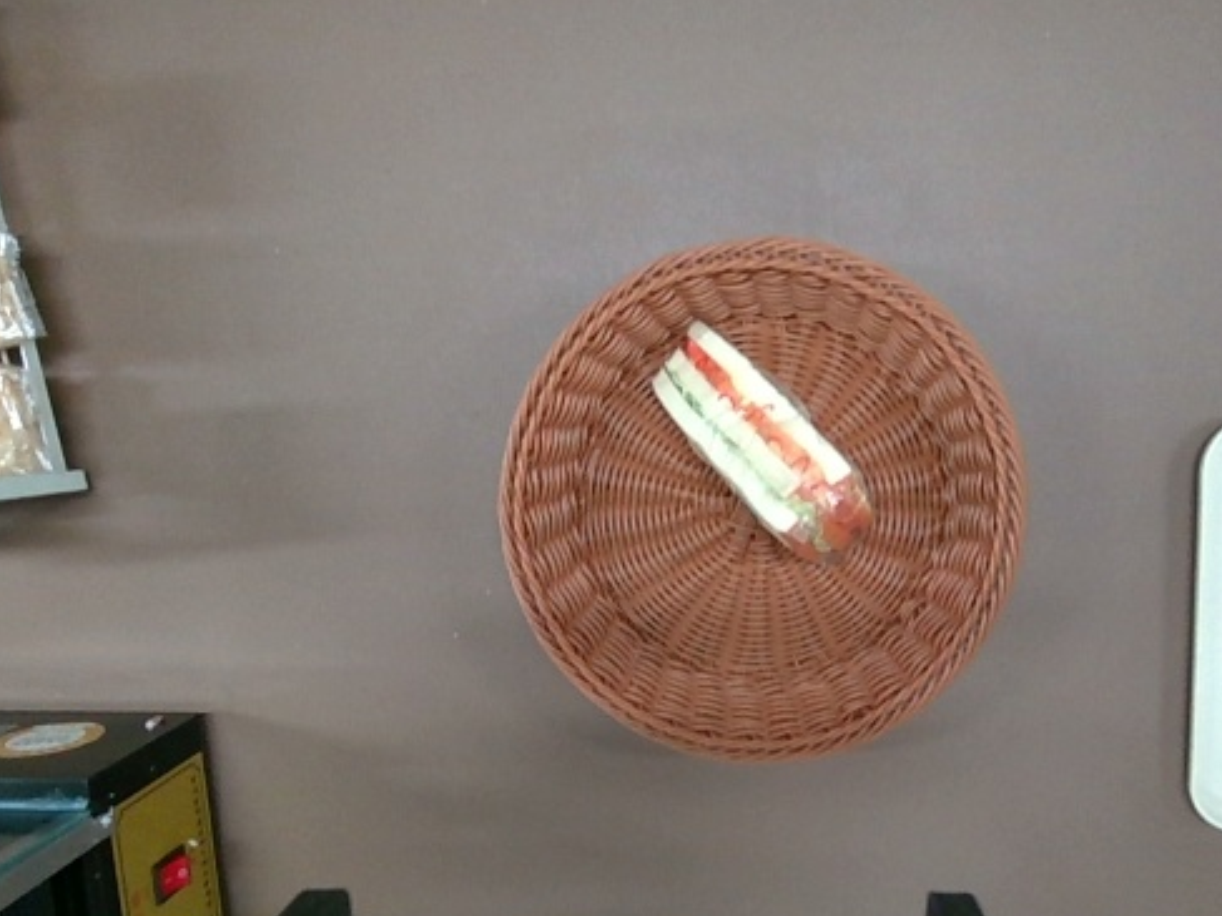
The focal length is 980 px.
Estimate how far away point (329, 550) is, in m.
0.613
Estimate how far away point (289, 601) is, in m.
0.620
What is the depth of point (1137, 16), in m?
0.538
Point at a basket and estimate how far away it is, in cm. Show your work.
Pixel: (616, 621)
Edge pixels: (500, 499), (1025, 499)
Apparent span = 1025 - 500 = 525 px
Physical span ~ 29.2 cm
Distance from the camera = focal length * physical span / apparent span = 980 * 29.2 / 525 = 54.5 cm
